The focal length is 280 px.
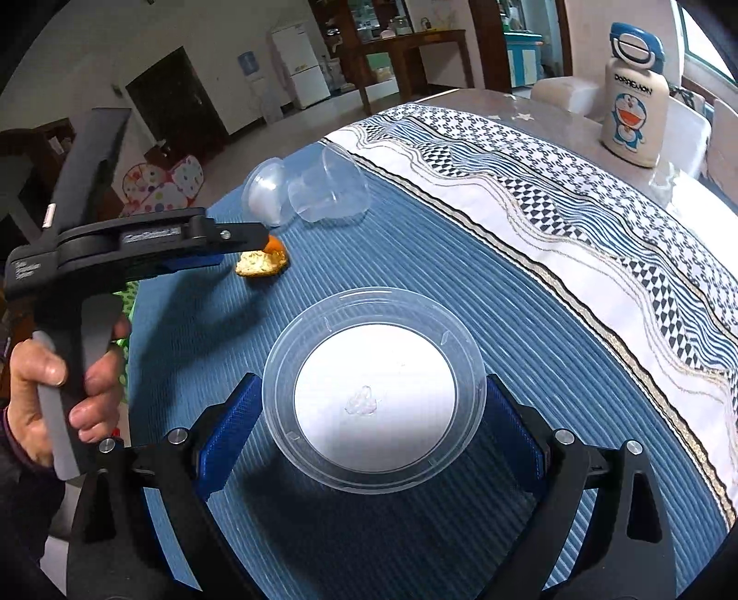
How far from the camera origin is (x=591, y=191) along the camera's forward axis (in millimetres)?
177

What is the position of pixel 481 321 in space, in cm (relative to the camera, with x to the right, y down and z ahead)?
(6.1, 1.3, 14.9)

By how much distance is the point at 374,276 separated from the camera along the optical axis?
0.189 m

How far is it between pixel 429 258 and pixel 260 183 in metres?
0.157

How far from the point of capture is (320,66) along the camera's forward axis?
3221 millimetres

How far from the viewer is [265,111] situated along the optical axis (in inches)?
138.26

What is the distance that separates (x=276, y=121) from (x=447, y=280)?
4575 millimetres

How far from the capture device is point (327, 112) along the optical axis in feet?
9.691

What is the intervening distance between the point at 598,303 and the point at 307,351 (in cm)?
16.8

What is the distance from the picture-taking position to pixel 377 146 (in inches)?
12.19

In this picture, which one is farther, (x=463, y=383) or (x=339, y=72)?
(x=339, y=72)

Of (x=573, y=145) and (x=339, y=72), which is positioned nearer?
(x=573, y=145)

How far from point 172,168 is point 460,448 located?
3.519 meters

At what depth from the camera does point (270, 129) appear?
10.867ft

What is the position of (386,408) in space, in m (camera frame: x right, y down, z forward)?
(0.007, 0.048, 0.118)

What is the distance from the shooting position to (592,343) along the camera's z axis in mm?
119

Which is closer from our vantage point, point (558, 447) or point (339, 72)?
point (558, 447)

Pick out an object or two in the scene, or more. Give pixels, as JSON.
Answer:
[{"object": "clear lid", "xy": [373, 406]}]
